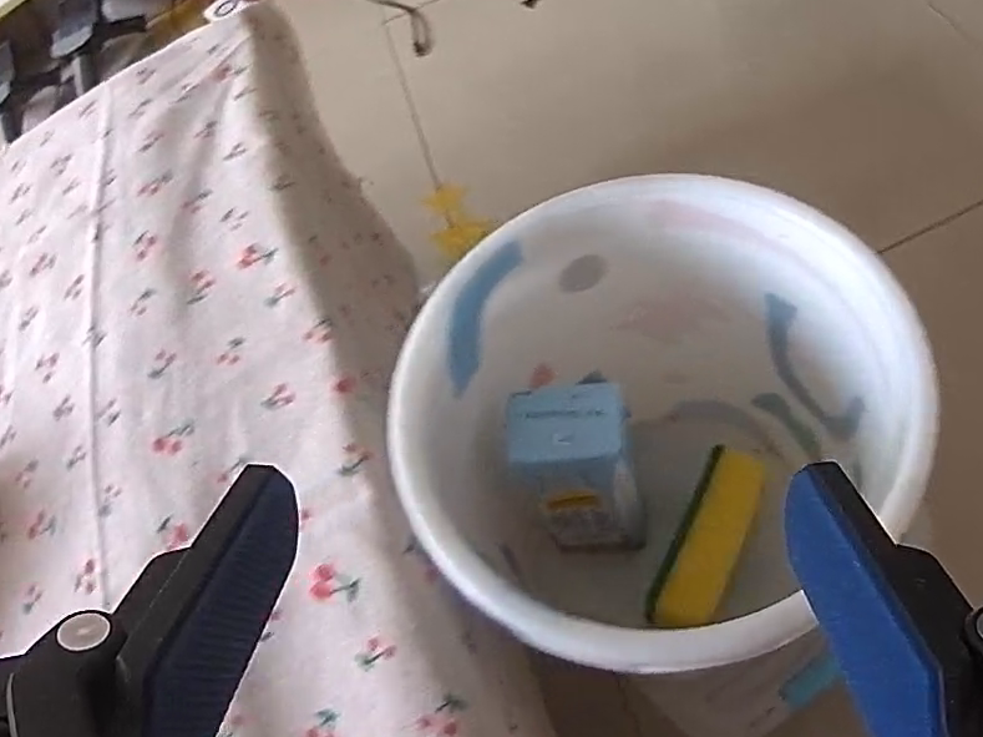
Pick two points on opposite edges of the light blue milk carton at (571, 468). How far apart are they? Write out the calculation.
Actual size ≈ 4.8 cm
Endpoints: (516, 478), (632, 459)
Size in pixels = sqrt((632 - 516)^2 + (478 - 459)^2) = 118 px
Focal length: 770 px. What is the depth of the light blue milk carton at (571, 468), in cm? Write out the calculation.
Distance = focal length * actual size / size in pixels = 770 * 4.8 / 118 = 31.3 cm
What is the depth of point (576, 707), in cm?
46.9
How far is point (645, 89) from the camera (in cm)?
77.6
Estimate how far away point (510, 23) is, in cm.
89.1
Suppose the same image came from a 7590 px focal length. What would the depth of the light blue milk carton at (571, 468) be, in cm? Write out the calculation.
Distance = focal length * actual size / size in pixels = 7590 * 4.8 / 118 = 308.7 cm
